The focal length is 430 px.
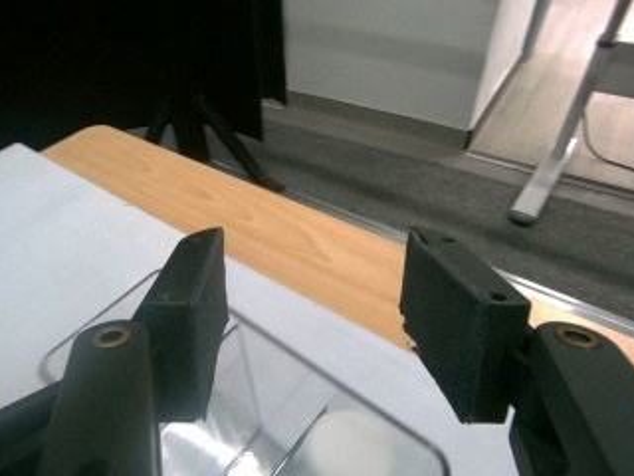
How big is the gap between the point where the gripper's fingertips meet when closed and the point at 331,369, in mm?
160

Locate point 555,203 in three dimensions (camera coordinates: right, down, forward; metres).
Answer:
(0.711, -0.104, 1.358)

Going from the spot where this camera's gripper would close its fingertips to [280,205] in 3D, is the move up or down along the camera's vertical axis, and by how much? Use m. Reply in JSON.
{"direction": "up", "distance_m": 0.036}

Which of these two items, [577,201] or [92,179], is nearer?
[92,179]

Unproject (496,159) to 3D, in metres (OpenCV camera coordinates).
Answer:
(0.600, -0.265, 1.513)

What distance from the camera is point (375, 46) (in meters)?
1.510

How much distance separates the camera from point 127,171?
44.0 centimetres

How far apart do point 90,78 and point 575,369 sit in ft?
4.030

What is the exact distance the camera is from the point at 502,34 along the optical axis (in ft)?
4.700

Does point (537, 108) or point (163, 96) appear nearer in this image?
point (163, 96)

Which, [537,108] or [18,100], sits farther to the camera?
[537,108]

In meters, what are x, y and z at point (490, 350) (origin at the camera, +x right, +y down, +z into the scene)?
(0.028, 0.018, 0.074)

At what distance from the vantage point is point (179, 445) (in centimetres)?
22.0

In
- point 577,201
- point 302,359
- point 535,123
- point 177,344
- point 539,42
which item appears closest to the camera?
point 177,344

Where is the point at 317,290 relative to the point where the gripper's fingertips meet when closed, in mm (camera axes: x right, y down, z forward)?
(2, 33, 211)

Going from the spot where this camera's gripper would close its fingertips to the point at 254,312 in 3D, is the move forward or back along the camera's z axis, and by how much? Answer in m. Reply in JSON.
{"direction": "forward", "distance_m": 0.172}

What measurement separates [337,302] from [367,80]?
1442 mm

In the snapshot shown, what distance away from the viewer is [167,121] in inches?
53.51

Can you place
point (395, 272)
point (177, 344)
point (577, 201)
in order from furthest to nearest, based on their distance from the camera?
point (577, 201) > point (395, 272) > point (177, 344)

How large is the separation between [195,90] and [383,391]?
4.262ft

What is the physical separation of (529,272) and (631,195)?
1.614 feet

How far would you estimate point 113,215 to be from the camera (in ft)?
1.171

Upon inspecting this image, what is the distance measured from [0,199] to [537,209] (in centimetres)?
129.4

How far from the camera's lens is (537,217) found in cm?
129.5

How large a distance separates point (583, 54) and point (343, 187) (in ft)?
4.947

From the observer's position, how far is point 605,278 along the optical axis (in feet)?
3.771

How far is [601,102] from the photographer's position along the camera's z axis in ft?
5.839
